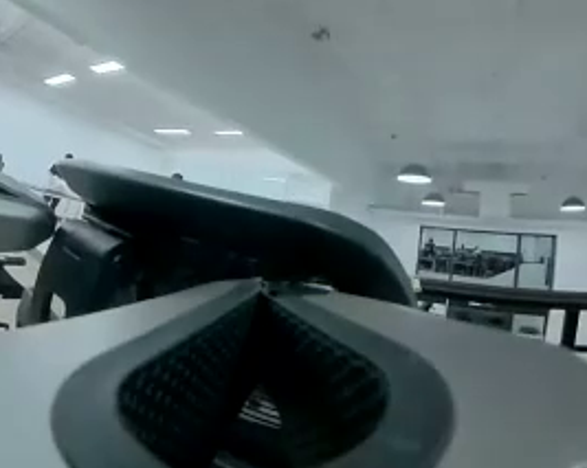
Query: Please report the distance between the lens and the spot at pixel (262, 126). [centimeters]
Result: 378cm
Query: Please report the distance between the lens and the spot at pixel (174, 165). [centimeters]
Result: 606cm
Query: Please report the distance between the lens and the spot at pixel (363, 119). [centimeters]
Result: 539cm
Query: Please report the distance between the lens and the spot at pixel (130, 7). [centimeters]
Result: 210cm
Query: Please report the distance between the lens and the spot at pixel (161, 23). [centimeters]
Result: 234cm
